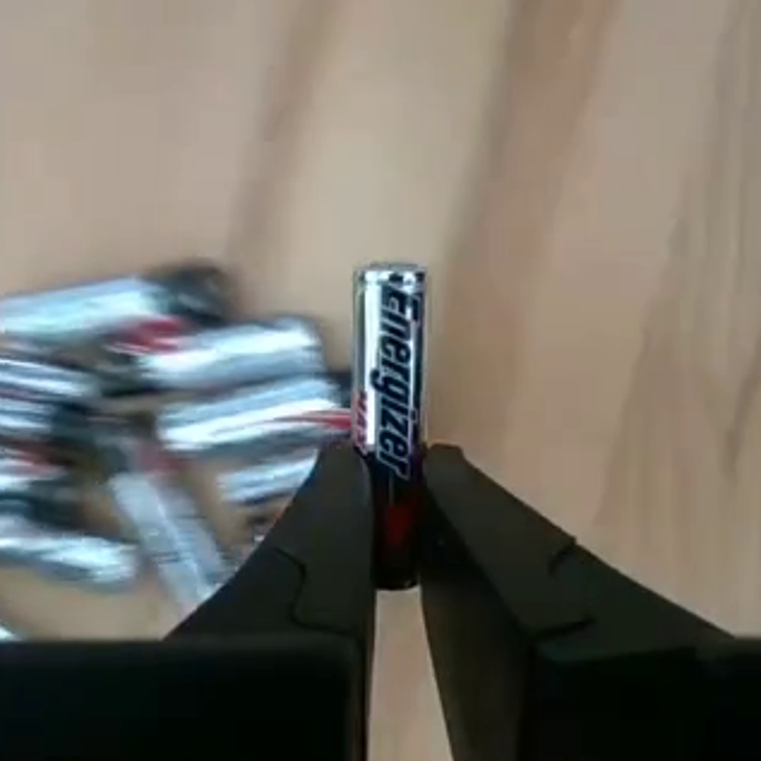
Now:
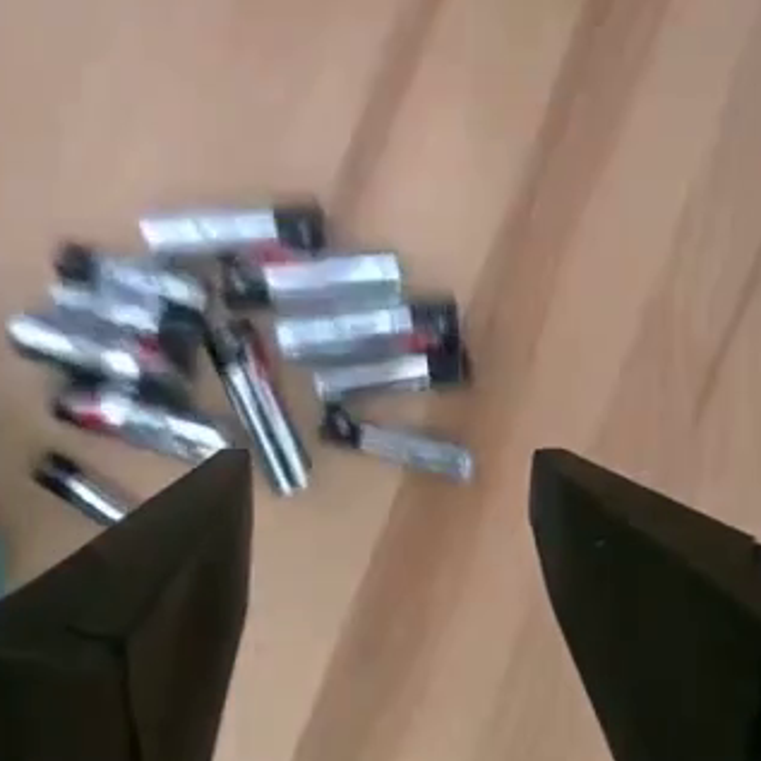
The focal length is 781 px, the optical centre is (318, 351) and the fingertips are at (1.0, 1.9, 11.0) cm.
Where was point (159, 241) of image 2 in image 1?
[29, 331]
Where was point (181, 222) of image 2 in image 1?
[49, 309]
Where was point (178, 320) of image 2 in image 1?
[65, 417]
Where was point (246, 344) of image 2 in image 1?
[143, 442]
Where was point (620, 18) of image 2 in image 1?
out of view
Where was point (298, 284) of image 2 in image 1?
[194, 363]
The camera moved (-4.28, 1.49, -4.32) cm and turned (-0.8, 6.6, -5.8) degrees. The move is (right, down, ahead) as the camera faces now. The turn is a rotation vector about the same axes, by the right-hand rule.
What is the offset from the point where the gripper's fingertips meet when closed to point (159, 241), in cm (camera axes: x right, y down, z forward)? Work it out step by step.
In image 1: (29, 331)
Lens distortion: small
Without the rotation = (29, 331) rotated by (0.8, -6.6, 5.8) degrees = (-74, 283)
Shift in x = -74 − 159 = -233 px
Pixels from centre = -74 − 318 = -392 px
Depth = (focal length × move right − pixels from centre × move ahead) / shift = (781 × (-4.28) − (-392) × (-4.32)) / (-233) = (-3342.68 − 1693.44) / (-233) = -5036.12 / (-233) = 21.6 cm
Right of the camera = (x − centre x) × depth / focal length = (159 − 318) × 21.6 / 781 = -4.4 cm
Down from the camera = (y − centre y) × depth / focal length = (241 − 351) × 21.6 / 781 = -3.0 cm
Offset = (right, down, depth) − fingertips = (-4.4, -3.0, 21.6) − (1.0, 1.9, 11.0) = (-5.4, -4.9, 10.6) cm
Would closing now pinch that exact spot? no
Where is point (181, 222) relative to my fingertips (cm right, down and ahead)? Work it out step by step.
In image 1: (49, 309)
Lens distortion: small
Without the rotation = (49, 309) rotated by (0.8, -6.6, 5.8) degrees = (-50, 263)
Shift in x = -50 − 181 = -231 px
Pixels from centre = -50 − 318 = -368 px
Depth = (focal length × move right − pixels from centre × move ahead) / shift = (781 × (-4.28) − (-368) × (-4.32)) / (-231) = (-3342.68 − 1589.76) / (-231) = -4932.44 / (-231) = 21.4 cm
Right of the camera = (x − centre x) × depth / focal length = (181 − 318) × 21.4 / 781 = -3.8 cm
Down from the camera = (y − centre y) × depth / focal length = (222 − 351) × 21.4 / 781 = -3.5 cm
Offset = (right, down, depth) − fingertips = (-3.8, -3.5, 21.4) − (1.0, 1.9, 11.0) = (-4.8, -5.4, 10.4) cm
Would closing now pinch that exact spot? no
